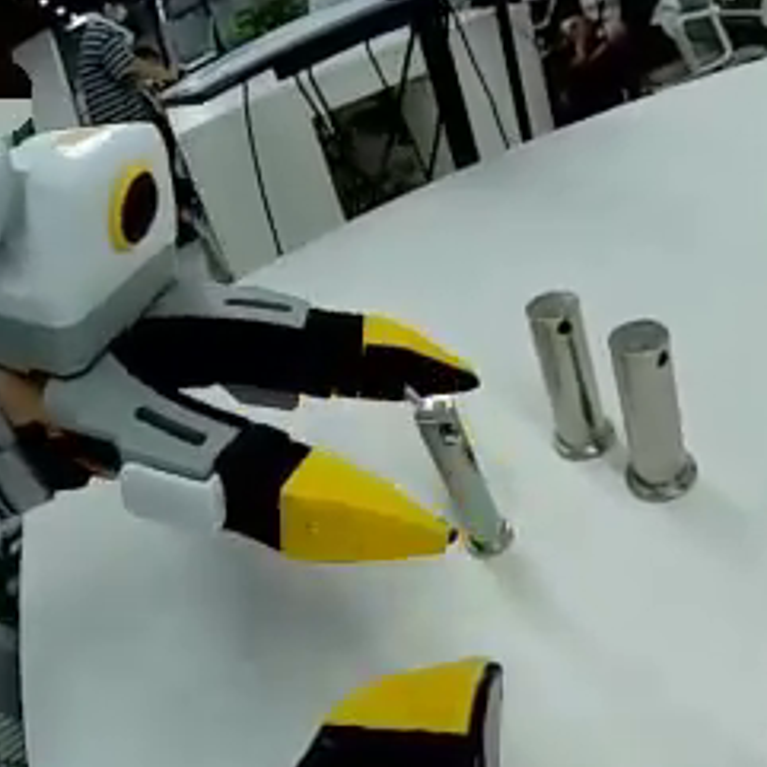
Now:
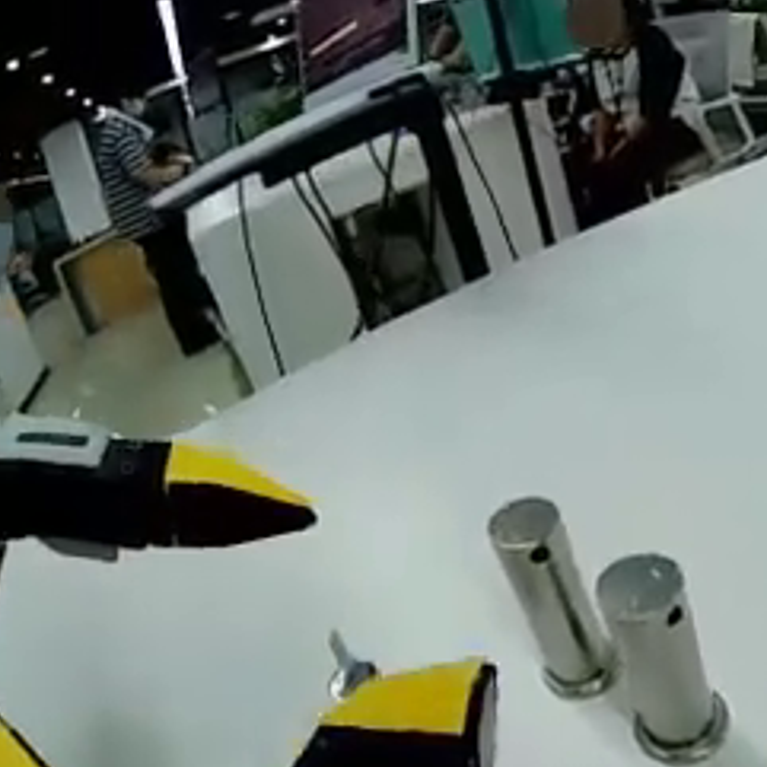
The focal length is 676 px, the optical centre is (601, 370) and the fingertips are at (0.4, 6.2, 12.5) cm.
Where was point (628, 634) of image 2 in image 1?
[627, 378]
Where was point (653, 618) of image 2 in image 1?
[647, 357]
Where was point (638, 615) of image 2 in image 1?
[636, 354]
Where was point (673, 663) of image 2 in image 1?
[658, 409]
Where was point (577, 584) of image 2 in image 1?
[589, 363]
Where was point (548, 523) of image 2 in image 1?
[571, 308]
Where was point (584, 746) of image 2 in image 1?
[584, 496]
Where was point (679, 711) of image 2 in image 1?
[660, 458]
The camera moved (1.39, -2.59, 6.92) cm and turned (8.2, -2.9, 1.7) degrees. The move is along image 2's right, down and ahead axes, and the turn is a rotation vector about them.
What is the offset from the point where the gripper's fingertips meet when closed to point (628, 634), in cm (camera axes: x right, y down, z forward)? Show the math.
In image 1: (627, 378)
Lens distortion: too large to triangulate
Depth ~ 13.7 cm
Right of the camera ~ 0.6 cm
Down from the camera ~ 5.7 cm
From the fingertips = (right, down, depth) - fingertips = (0.6, 5.7, 13.7) - (0.4, 6.2, 12.5) = (0.2, -0.5, 1.2) cm
Between the fingers? maybe
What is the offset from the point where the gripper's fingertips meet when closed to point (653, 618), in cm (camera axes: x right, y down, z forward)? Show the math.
In image 1: (647, 357)
Lens distortion: too large to triangulate
Depth ~ 13.3 cm
Right of the camera ~ 1.1 cm
Down from the camera ~ 5.1 cm
From the fingertips = (right, down, depth) - fingertips = (1.1, 5.1, 13.3) - (0.4, 6.2, 12.5) = (0.7, -1.1, 0.8) cm
Between the fingers? maybe
